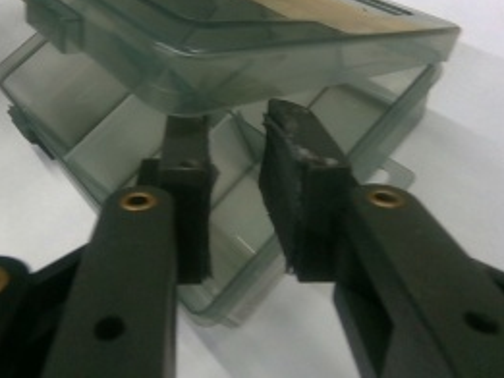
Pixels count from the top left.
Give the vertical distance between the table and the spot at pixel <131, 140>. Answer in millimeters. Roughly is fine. 21 millimeters.
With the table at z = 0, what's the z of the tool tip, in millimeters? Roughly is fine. 79 millimeters.
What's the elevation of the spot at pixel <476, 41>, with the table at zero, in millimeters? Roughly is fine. 0 millimeters.
